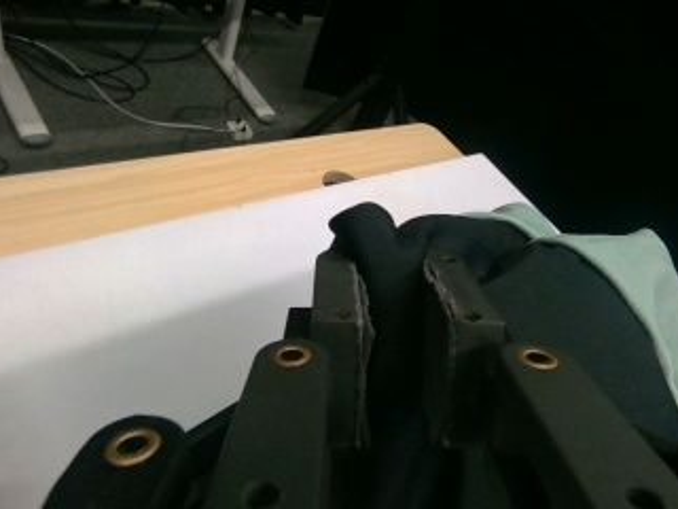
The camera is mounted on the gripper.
**Question:** Tell me how far into the scene the point at (399,49) sits, measured from the camera. Report lengths in m. Roughly is fine.
**Answer:** ~1.5 meters

**Question:** Depth reading at the point at (522,158)? Report lengths in m. Roughly is fine.
**Answer:** ~1.2 meters

**Question:** The point at (15,104) from the point at (18,308), distance? Report lengths in m. Roughly is fine.
**Answer:** ~1.3 meters

**Question:** The point at (15,104): how much farther than the point at (195,272)? Report lengths in m. Roughly is fine.
**Answer:** ~0.9 meters

**Question:** Of the two, the point at (462,329) and the point at (18,308), which one is farther back?
**Answer:** the point at (18,308)

